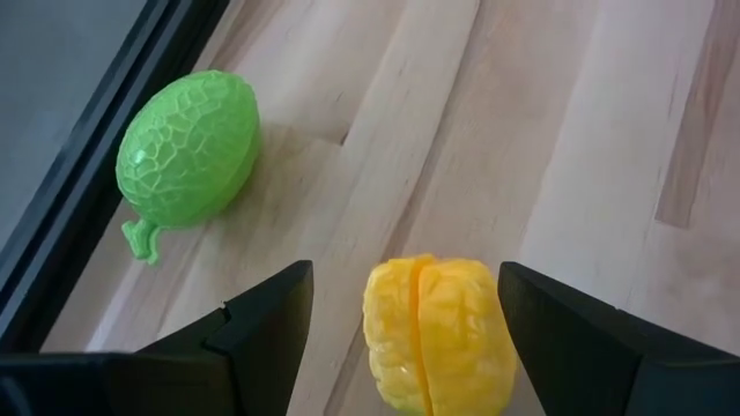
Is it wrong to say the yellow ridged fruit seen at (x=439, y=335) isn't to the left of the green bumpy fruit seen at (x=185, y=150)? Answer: no
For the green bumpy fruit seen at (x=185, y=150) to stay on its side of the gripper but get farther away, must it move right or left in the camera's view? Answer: left
